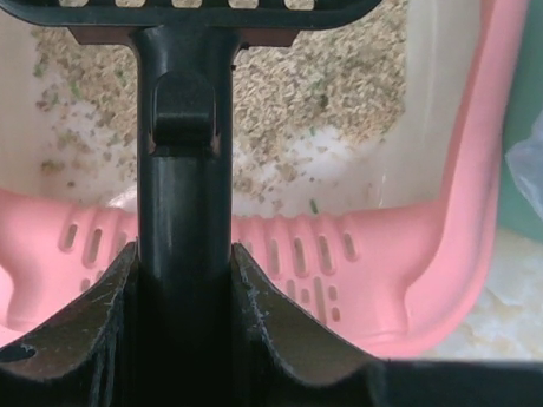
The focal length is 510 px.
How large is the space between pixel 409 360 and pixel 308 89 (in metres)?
0.302

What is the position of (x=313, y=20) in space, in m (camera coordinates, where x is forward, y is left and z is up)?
(0.123, -0.010, 0.044)

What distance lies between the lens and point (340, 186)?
33.6cm

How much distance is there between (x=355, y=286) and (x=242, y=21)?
15.5 cm

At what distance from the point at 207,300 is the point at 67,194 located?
222 mm

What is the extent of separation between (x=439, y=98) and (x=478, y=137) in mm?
80

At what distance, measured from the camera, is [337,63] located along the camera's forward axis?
32.9 centimetres

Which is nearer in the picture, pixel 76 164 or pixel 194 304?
pixel 194 304

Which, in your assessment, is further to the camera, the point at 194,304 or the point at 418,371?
the point at 194,304

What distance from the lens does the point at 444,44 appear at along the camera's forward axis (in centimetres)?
30.2

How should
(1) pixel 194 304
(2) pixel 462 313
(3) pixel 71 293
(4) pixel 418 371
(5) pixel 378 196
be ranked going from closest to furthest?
1. (4) pixel 418 371
2. (1) pixel 194 304
3. (3) pixel 71 293
4. (2) pixel 462 313
5. (5) pixel 378 196

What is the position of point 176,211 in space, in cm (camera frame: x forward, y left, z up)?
(11.7, 2.2, -0.2)

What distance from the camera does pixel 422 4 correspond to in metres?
0.323

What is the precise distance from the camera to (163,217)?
0.117m

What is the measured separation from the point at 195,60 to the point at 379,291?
16.0 centimetres

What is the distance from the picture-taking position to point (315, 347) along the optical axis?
0.082 meters

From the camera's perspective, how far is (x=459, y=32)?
11.37 inches

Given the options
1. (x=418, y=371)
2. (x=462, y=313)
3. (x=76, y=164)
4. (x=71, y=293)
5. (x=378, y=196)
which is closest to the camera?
(x=418, y=371)

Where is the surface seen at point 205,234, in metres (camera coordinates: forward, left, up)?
(0.119, 0.016, -0.007)

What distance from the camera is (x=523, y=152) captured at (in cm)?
19.8

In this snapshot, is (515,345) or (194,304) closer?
(194,304)

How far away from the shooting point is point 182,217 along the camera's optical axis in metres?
0.117

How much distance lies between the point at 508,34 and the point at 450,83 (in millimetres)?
78
